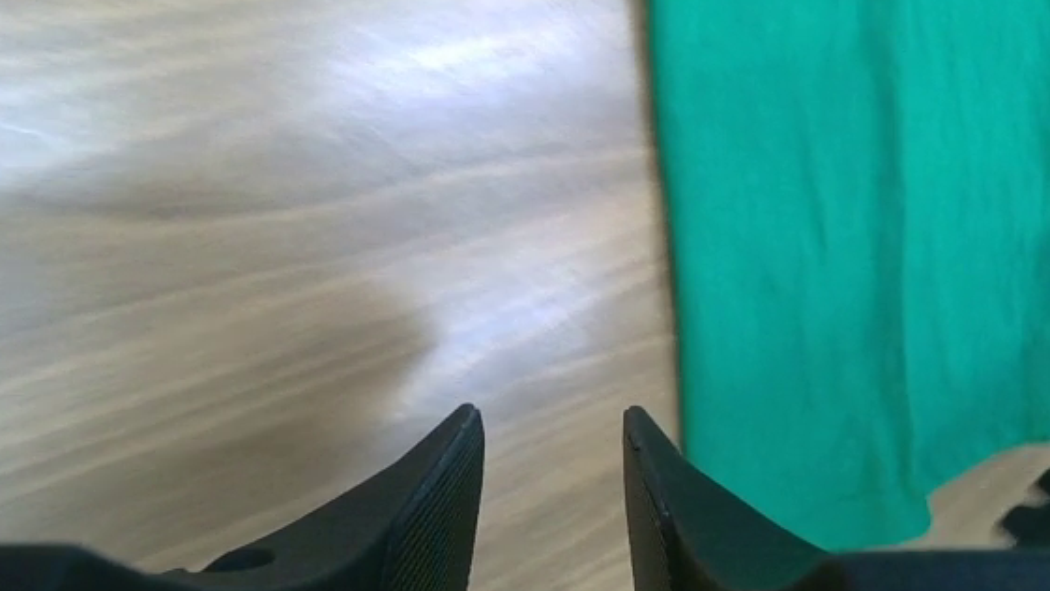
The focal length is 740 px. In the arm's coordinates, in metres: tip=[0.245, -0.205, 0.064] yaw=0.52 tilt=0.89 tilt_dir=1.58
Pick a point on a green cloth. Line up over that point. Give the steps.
Green cloth: pixel (863, 30)
Going straight down, the gripper lands at: (454, 379)
Gap right in the picture ≈ 0.148 m
Gap up in the picture ≈ 0.108 m
Picture right, in the arm's axes = (cos(yaw), sin(yaw)) = (cos(0.52), sin(0.52)) = (0.868, 0.497)
Picture up, in the arm's axes = (-sin(yaw), cos(yaw)) = (-0.497, 0.868)
Move = gap right × picture right + gap up × picture up = 0.148 × (0.868, 0.497) + 0.108 × (-0.497, 0.868) = (0.075, 0.167) m
Goal = tip + move = (0.245, -0.205) + (0.075, 0.167) = (0.320, -0.038) m
Length of the move = √(0.075² + 0.167²) = 0.183 m
Lined up already (within 0.02 m)? 0.183 ≥ 0.02, so no
